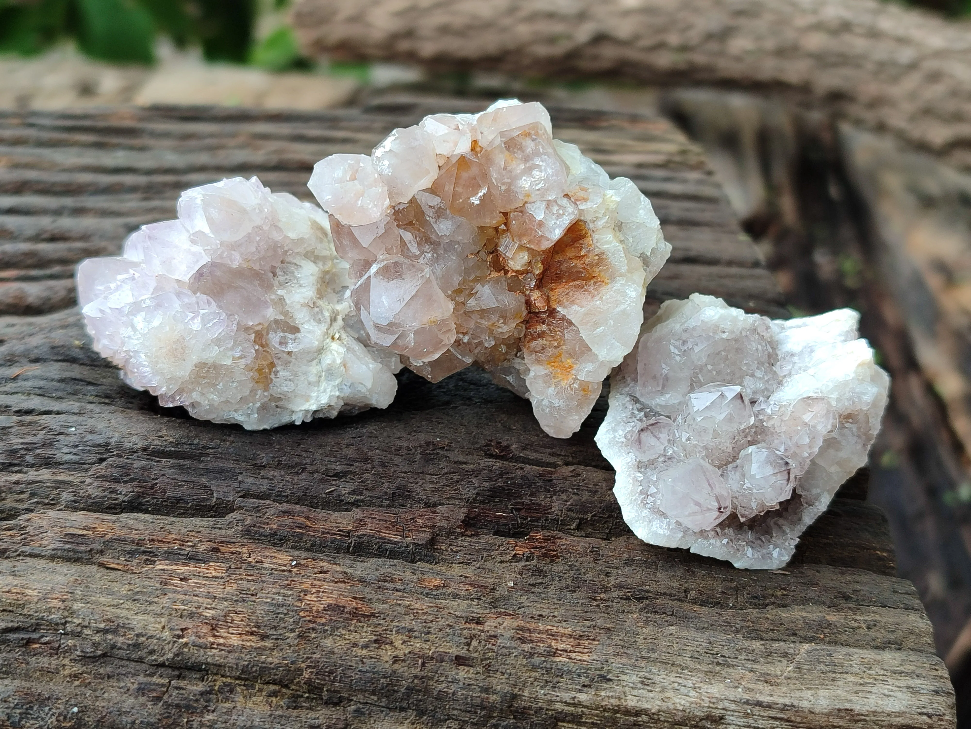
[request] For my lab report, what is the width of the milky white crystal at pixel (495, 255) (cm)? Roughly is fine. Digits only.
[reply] 6
